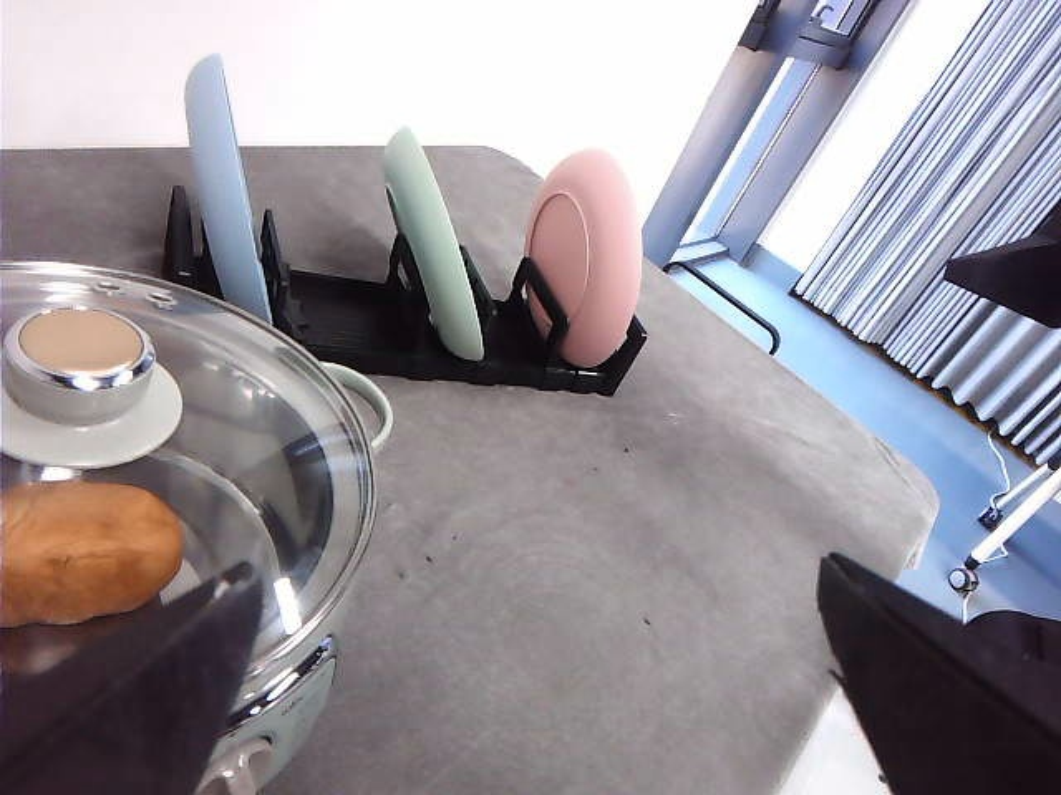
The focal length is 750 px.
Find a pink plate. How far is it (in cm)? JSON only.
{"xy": [586, 255], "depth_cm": 65.0}
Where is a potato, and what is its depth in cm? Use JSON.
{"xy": [83, 554], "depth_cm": 31.5}
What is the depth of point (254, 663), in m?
0.111
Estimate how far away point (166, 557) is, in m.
0.338
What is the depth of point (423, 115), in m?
1.048
